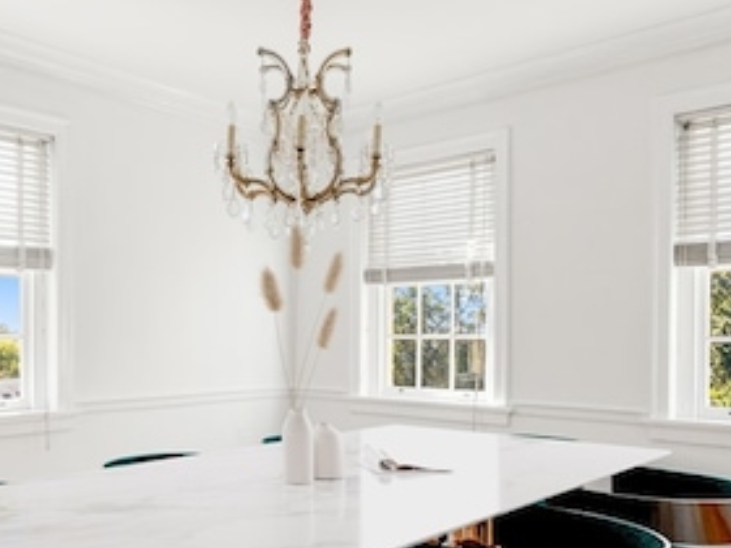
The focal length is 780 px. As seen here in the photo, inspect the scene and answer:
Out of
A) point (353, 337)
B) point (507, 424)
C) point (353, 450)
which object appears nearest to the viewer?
point (353, 450)

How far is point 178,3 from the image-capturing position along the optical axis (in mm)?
3637

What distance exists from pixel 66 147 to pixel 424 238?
2.22 meters

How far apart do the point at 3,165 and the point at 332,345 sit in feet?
7.95

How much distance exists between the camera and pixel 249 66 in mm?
4496

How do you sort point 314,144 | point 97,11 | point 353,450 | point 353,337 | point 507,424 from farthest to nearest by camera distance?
point 353,337 > point 507,424 > point 97,11 > point 353,450 > point 314,144

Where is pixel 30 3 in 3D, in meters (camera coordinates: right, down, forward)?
(-1.53, -1.21, 3.60)

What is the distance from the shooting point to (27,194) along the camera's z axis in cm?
416

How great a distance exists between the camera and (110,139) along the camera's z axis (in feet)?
15.0

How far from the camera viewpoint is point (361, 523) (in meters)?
1.85

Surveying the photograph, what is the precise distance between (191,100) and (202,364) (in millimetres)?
1669

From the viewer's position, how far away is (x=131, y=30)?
12.9ft

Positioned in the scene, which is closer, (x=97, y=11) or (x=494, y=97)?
(x=97, y=11)

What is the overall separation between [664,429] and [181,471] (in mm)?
2522

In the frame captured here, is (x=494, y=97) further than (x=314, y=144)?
Yes

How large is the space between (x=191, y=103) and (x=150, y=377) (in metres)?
1.73

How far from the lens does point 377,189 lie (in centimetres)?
272

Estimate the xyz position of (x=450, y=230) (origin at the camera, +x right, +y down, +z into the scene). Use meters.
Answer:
(0.52, -0.25, 4.95)

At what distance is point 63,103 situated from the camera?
4335 mm

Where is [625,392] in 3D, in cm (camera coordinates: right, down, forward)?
(134, 63, 406)

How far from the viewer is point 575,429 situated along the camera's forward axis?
166 inches

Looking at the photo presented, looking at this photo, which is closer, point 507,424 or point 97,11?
point 97,11

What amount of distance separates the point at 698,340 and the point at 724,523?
1.72 m
